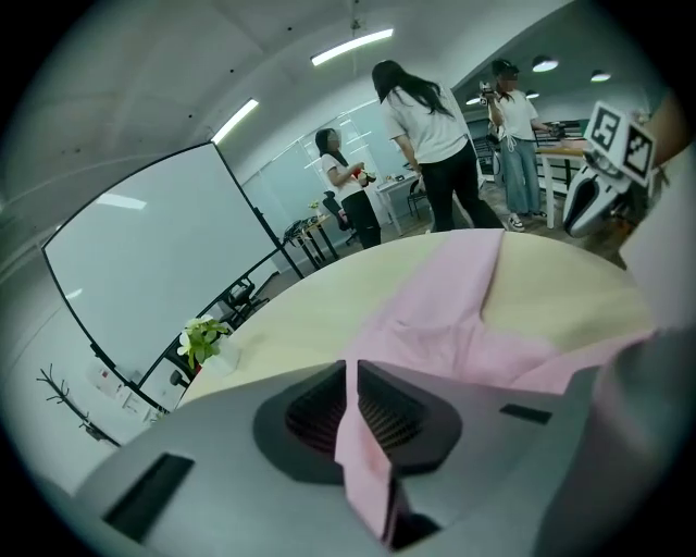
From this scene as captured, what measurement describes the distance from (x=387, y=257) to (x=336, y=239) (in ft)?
10.602

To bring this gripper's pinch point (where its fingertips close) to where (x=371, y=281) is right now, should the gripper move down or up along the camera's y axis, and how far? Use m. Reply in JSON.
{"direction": "up", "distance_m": 0.053}

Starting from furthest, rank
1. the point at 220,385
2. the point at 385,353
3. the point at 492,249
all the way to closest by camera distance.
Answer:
the point at 220,385
the point at 492,249
the point at 385,353

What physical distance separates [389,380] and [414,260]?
29.6 cm

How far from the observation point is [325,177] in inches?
115.79

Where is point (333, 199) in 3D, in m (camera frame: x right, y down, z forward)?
(-0.282, -1.545, 2.910)

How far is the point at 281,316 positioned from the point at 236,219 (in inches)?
31.68

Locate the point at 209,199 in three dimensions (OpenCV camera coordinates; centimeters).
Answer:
(-79.6, -46.8, 71.5)

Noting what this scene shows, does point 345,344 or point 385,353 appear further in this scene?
point 345,344

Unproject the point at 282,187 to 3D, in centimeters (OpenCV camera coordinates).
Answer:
(-140.4, -199.1, 307.8)

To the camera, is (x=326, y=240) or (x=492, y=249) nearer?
(x=492, y=249)

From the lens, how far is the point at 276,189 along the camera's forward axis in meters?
3.112

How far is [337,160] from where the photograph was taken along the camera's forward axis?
4.618 ft

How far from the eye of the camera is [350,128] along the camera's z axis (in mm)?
2415

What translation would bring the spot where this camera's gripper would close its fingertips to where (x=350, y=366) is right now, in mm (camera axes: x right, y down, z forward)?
(-5, 60, 94)

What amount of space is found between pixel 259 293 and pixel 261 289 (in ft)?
0.381

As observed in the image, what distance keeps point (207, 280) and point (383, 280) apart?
2.998ft

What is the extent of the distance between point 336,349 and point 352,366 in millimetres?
46

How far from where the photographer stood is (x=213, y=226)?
0.747 metres

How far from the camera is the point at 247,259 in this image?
0.903 meters

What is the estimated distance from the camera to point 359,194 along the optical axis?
1.486 metres

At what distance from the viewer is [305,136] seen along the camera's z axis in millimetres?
2525

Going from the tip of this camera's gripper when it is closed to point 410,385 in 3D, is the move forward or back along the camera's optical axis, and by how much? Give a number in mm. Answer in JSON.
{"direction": "back", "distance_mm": 42}

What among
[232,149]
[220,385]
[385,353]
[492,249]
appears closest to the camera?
[385,353]

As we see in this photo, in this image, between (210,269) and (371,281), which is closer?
(371,281)

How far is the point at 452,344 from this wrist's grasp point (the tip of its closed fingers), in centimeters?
11.9

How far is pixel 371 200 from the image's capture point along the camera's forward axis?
306.8 cm
